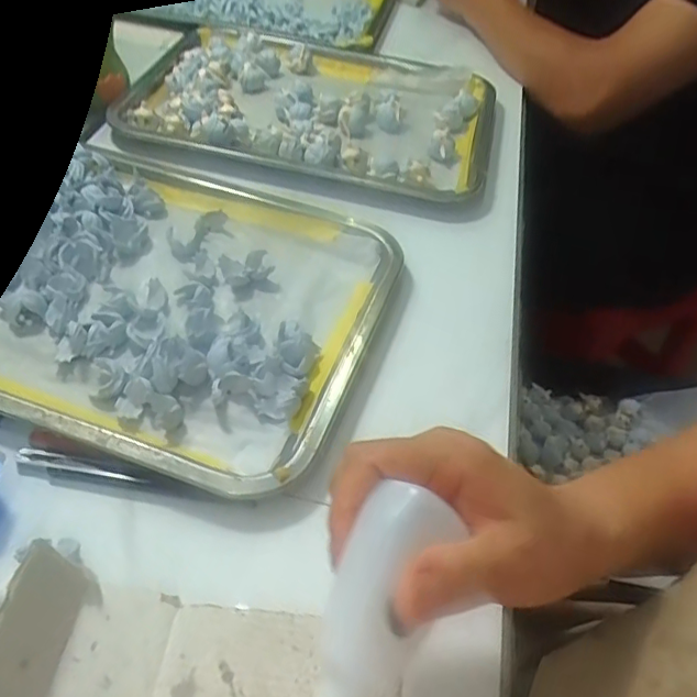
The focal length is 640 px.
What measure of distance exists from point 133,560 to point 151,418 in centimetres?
8.4

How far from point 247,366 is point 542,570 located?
22.9 cm

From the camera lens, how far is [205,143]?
57.6cm

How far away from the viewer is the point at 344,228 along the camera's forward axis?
1.683 ft

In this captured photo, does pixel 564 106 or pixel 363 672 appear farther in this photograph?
pixel 564 106

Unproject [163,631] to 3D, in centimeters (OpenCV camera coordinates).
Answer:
(-8.7, 13.4, 30.2)

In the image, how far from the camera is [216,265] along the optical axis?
0.471 meters

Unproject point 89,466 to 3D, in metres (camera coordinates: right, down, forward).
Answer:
(-0.144, 0.066, 0.355)

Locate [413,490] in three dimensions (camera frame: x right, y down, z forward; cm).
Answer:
(2.3, 5.0, 22.3)

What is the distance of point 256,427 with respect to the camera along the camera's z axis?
0.383 meters

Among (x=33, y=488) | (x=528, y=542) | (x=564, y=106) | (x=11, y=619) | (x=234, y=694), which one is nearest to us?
(x=528, y=542)

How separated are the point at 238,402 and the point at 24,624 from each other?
164 millimetres

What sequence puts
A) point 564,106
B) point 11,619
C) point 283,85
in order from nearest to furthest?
point 11,619 < point 283,85 < point 564,106

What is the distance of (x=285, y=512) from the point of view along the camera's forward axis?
34.5cm

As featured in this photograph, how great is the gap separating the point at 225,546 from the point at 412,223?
314mm

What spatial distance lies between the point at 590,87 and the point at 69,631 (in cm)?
78.1

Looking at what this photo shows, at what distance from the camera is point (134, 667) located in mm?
290

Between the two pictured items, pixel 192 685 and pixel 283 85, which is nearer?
pixel 192 685

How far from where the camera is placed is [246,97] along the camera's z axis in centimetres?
64.7

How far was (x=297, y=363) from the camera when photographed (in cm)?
41.9

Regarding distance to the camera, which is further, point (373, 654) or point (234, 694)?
point (234, 694)

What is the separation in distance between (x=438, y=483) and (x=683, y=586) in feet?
0.418

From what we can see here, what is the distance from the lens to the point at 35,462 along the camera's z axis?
1.166 ft
